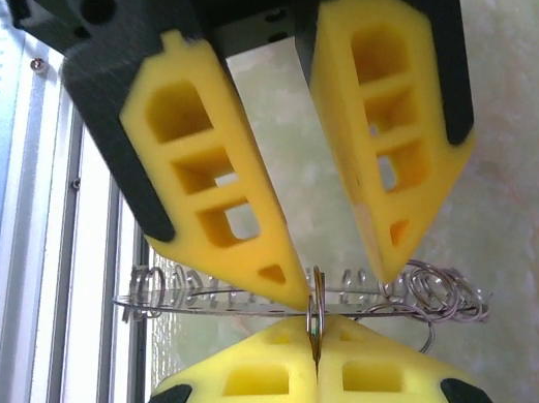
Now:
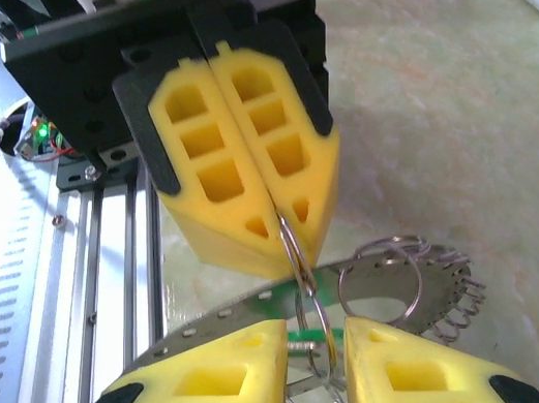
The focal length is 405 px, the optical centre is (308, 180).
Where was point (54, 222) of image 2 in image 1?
[33, 66]
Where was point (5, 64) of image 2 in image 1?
moved
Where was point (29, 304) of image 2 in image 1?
[6, 158]
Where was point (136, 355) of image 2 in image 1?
[119, 234]
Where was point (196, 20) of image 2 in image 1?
moved
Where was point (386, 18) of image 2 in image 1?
out of view
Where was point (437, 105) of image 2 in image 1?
[508, 6]
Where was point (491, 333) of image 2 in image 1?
[490, 282]
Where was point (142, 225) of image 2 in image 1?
hidden
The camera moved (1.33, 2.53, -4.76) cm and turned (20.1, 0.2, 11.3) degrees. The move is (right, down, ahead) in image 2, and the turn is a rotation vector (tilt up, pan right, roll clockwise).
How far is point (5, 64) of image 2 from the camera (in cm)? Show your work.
In image 1: it moved, so can't triangulate
Estimated depth ≈ 10.9 cm
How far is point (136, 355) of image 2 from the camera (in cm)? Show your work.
In image 1: (119, 234)
Lens distortion: small
Corrected for the turn = (119, 234) rotated by (-20.1, -0.2, -11.3) degrees = (123, 436)
Parallax in y = 436 - 355 = 81 px
Pixels from centre = 436 - 180 = 256 px
Depth = (focal length * move down - pixels from centre * move ahead) / parallax = (405 * 2.53 - 256 * (-4.76)) / 81 = (1024.65 - (-1218.56)) / 81 = 2243.21 / 81 = 27.7 cm
